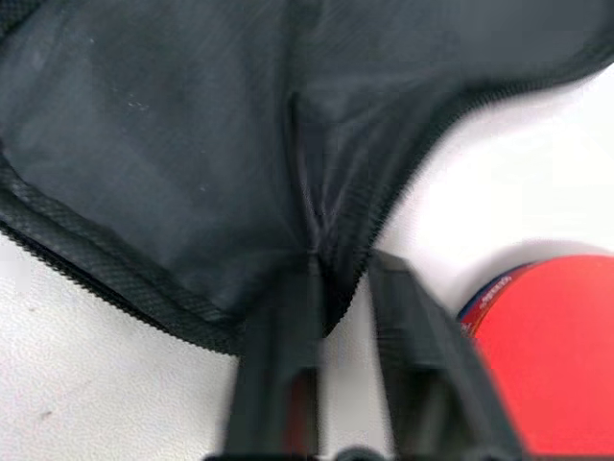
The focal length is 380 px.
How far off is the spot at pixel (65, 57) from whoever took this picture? 8.7 cm.
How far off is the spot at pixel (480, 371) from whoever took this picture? 6.4 cm.
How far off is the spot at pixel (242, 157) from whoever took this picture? 9.4 cm.
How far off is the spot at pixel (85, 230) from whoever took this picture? 8.5 cm.
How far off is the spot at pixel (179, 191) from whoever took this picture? 8.9 cm.
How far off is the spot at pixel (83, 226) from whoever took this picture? 8.5 cm.
